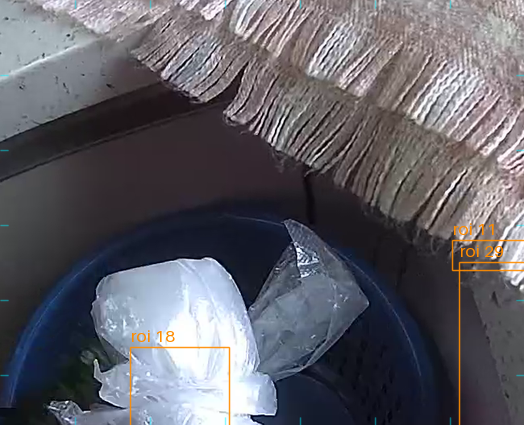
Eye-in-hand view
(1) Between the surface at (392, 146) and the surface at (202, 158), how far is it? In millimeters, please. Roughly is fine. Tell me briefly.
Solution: Straight line: 156 millimeters.
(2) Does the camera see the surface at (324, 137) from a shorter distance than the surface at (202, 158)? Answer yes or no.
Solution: Yes
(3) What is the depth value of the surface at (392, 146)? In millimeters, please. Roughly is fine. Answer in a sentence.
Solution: I'd say 131 millimeters.
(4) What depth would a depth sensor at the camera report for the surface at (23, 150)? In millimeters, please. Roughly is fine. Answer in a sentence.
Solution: I'd estimate 221 millimeters.
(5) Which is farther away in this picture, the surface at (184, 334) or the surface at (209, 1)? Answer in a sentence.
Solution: I think the surface at (209, 1).
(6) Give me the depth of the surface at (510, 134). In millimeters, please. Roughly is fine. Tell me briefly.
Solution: Depth: 116 millimeters.
